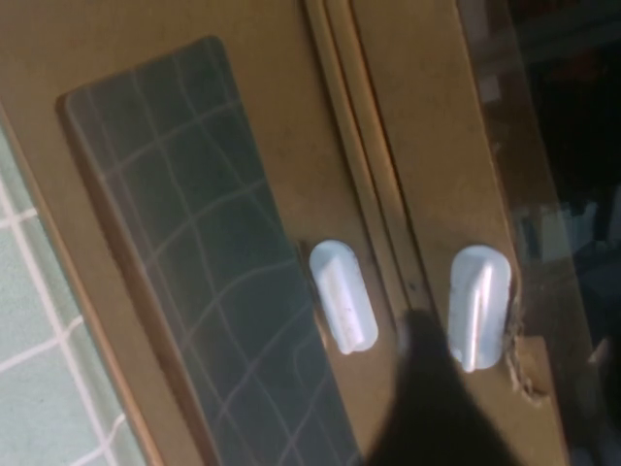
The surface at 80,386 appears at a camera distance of 10 inches.
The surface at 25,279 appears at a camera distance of 9 inches.
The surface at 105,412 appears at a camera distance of 10 inches.
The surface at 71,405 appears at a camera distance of 10 inches.
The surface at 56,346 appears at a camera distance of 10 inches.
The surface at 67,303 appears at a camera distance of 10 inches.
